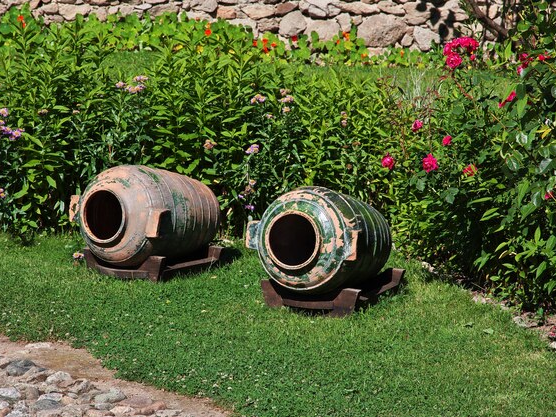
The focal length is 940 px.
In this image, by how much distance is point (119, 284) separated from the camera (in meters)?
6.84

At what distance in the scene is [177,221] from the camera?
6.95 metres

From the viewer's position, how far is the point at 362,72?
1200 centimetres

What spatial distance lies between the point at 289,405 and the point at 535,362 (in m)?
1.62

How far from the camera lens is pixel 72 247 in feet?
25.0

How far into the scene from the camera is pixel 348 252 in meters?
6.05

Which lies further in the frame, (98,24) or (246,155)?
(98,24)

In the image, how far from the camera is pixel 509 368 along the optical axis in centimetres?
543

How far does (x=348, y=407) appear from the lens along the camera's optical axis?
483 centimetres

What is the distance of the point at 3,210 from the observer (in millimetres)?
7858

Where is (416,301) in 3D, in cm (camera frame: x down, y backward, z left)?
(64, -655, -96)

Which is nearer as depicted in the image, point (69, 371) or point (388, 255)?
point (69, 371)

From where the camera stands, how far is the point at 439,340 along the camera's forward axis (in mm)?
5840

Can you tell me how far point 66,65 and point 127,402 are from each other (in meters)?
3.92

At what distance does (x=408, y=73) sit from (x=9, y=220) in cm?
599

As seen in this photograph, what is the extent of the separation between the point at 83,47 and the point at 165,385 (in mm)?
4001

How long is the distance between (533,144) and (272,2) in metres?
8.73

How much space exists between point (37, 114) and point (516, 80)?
174 inches

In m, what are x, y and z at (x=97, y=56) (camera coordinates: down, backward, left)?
(-1.31, -8.16, 1.56)

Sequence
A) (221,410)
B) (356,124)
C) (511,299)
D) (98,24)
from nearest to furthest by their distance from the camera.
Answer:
1. (221,410)
2. (511,299)
3. (356,124)
4. (98,24)

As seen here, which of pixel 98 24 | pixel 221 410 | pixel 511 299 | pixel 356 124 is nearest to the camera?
pixel 221 410

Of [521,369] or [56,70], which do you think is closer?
[521,369]

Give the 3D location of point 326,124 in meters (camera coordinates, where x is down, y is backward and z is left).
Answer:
(-0.69, -7.72, -0.40)
